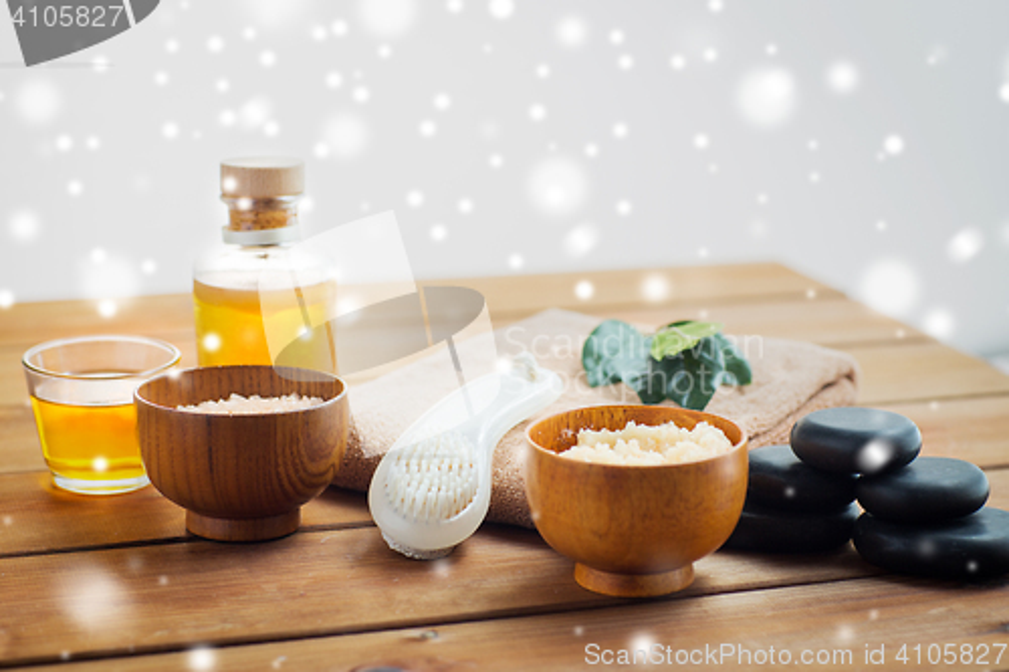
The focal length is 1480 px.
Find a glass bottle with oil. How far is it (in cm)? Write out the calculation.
Location: (263, 275)
Opposite edges: (259, 158), (267, 364)
Size in the image = √((267 − 259)² + (364 − 158)²) = 206 px
True size ≈ 12.8 cm
Distance = focal length × true size / size in the image = 1480 × 12.8 / 206 = 92.0 cm
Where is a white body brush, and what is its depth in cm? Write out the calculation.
Location: (453, 461)
Opposite edges: (388, 543), (533, 360)
Size in the image = √((533 − 388)² + (543 − 360)²) = 233 px
True size ≈ 13.0 cm
Distance = focal length × true size / size in the image = 1480 × 13.0 / 233 = 82.6 cm
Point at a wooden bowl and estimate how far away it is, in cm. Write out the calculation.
Location: (632, 501)
Opposite edges: (525, 485), (737, 517)
Size in the image = √((737 − 525)² + (517 − 485)²) = 214 px
True size ≈ 10.8 cm
Distance = focal length × true size / size in the image = 1480 × 10.8 / 214 = 74.7 cm
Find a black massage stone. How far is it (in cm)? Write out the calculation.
Location: (856, 440)
Opposite edges: (792, 438), (921, 442)
Size in the image = √((921 − 792)² + (442 − 438)²) = 129 px
True size ≈ 7.0 cm
Distance = focal length × true size / size in the image = 1480 × 7.0 / 129 = 80.3 cm
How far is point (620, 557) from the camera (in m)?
0.754
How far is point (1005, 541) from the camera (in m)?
0.781
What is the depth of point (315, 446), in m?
0.810
